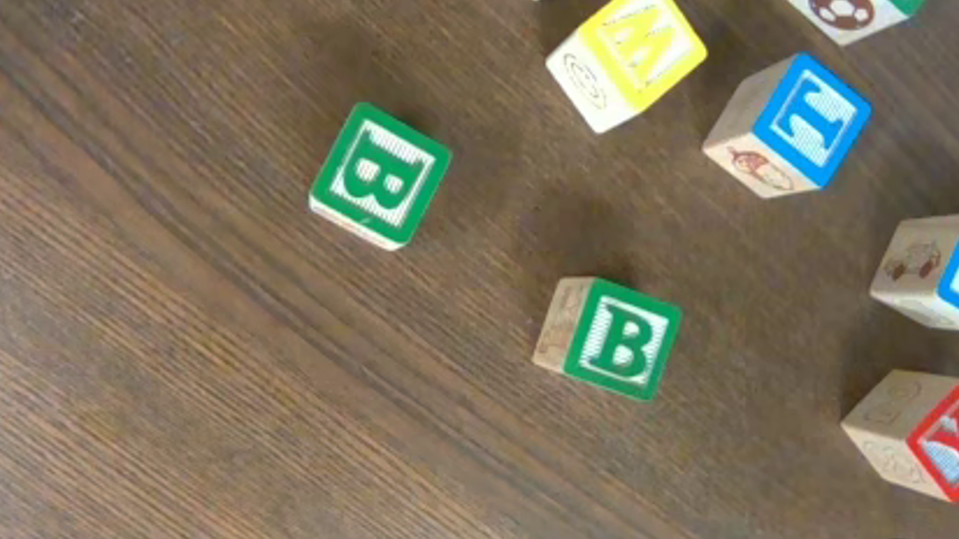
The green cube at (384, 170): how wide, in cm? 3.0 cm.
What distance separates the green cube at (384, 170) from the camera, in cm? 20.7 cm.
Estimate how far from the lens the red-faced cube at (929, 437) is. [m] 0.242 m.
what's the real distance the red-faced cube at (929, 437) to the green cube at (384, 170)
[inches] 7.6 in.
